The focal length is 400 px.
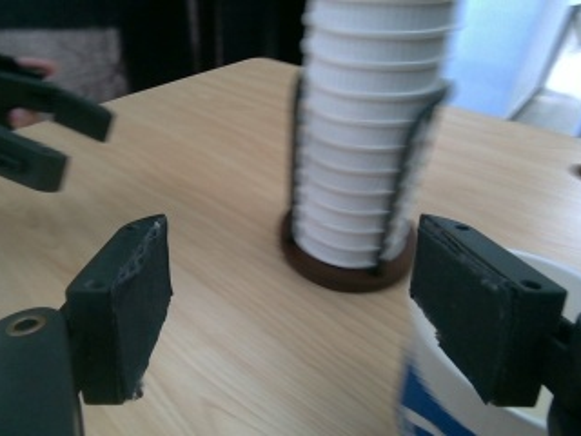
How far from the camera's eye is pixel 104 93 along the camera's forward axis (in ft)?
4.118

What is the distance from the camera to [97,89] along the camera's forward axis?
4.033ft

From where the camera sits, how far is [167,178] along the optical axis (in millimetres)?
383

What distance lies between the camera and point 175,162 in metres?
0.409

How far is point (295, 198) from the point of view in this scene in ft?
0.910

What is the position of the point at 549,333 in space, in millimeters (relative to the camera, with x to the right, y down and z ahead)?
(45, 20, 73)

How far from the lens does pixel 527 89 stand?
1.964m

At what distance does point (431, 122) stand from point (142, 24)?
130.8 centimetres

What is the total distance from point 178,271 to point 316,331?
0.357 feet

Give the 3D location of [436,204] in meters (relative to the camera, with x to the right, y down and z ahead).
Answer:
(0.129, -0.012, 0.363)

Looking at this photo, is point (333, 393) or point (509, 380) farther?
point (333, 393)

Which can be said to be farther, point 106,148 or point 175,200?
point 106,148

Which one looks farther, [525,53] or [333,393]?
[525,53]

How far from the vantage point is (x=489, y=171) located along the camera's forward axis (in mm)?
411

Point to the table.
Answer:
(218,300)

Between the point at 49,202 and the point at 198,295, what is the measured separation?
0.624ft

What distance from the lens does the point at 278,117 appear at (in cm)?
50.6

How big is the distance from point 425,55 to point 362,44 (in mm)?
33
